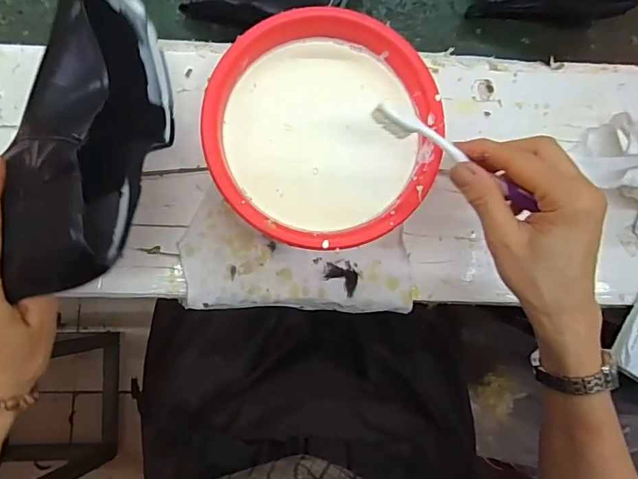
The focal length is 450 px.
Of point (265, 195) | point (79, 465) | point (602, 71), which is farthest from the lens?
point (79, 465)

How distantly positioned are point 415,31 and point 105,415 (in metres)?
1.045

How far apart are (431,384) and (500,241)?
0.732 ft

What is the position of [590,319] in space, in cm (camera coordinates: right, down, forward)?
(18.1, 5.3, 31.9)

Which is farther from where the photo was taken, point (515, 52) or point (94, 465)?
point (94, 465)

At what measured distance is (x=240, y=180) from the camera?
14.68 inches

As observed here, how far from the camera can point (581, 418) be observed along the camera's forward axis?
32.7 centimetres

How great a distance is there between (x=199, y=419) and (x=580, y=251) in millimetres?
350

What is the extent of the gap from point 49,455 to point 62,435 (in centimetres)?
5.6

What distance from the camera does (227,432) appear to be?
41.3 centimetres

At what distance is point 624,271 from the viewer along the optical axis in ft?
1.560

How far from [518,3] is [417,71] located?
0.601ft

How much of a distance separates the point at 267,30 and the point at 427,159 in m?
0.167

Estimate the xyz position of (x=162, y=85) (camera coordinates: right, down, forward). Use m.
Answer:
(-0.134, -0.131, 0.372)

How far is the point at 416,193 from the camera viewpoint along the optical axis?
371 mm

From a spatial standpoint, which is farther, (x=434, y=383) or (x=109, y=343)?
(x=109, y=343)

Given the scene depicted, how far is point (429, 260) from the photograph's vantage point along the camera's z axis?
0.450 meters

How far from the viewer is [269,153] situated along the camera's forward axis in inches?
14.99

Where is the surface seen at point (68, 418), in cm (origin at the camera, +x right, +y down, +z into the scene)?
(-61.5, 43.7, 107.3)

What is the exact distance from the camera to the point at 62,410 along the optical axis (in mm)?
1070

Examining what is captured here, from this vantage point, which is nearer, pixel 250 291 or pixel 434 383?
pixel 250 291

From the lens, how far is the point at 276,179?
1.244 ft

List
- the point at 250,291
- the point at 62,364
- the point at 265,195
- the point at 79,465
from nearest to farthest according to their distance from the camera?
1. the point at 265,195
2. the point at 250,291
3. the point at 79,465
4. the point at 62,364
